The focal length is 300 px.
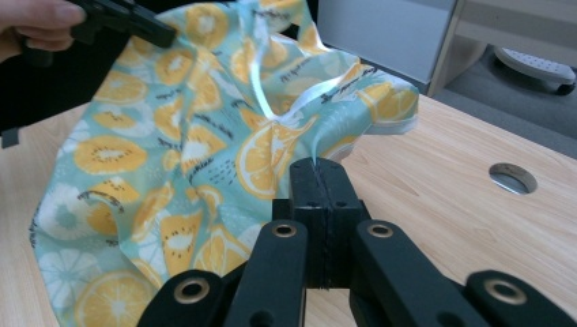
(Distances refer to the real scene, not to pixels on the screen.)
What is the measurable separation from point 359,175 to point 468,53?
1.525 meters

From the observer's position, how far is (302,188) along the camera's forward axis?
89 mm

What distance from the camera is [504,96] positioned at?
1432mm

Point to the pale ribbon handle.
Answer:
(259, 83)

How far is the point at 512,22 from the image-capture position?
1.093 m

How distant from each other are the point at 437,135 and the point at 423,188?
0.104 m

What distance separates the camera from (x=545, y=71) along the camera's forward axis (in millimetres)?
1394

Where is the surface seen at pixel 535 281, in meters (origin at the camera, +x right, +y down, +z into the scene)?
(0.223, 0.106, 0.264)

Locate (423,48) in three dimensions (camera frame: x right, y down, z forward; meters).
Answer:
(0.614, -0.518, 1.329)

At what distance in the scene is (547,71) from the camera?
139.1 centimetres

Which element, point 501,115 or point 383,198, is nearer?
point 383,198

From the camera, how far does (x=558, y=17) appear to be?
1.002m

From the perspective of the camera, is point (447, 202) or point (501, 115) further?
point (501, 115)

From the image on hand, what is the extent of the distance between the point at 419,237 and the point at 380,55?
1.377 metres

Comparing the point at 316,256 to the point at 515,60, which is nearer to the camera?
the point at 316,256

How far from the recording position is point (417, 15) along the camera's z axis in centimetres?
126.7

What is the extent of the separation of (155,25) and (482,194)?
0.388 m

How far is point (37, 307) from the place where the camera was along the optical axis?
26.8 centimetres
